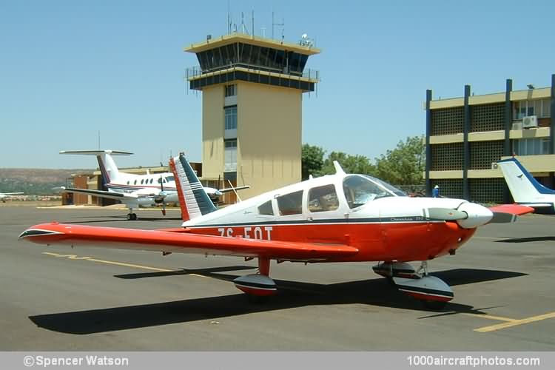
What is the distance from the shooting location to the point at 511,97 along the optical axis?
54688mm

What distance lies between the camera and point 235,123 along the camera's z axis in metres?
63.9

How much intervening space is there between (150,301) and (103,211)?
4841cm

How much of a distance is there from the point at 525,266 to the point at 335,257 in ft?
22.7

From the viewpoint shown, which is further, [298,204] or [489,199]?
[489,199]

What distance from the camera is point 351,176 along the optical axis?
9.53 meters

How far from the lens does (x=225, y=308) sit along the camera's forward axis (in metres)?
8.93

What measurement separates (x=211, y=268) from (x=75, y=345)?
707 cm

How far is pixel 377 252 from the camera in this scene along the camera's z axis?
8883mm

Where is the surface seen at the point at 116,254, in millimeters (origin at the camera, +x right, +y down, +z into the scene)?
(-4909, 2133, 17281)

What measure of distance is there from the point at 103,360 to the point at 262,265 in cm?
388

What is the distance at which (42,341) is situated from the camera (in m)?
6.80

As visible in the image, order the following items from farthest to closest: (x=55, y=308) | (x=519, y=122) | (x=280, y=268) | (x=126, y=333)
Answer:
(x=519, y=122)
(x=280, y=268)
(x=55, y=308)
(x=126, y=333)

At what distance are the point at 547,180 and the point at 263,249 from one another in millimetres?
49063

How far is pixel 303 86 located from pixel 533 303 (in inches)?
2352

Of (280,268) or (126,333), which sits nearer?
(126,333)

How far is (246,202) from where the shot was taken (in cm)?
1077

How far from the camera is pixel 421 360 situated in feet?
19.1

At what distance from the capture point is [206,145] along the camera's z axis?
222 feet

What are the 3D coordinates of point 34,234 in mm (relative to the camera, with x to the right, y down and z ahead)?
(-2975, 611, 6934)

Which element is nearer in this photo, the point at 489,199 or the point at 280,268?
the point at 280,268

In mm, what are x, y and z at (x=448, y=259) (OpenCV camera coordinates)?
(4671, 2037, 15516)

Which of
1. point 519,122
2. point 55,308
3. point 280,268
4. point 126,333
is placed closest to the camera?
point 126,333
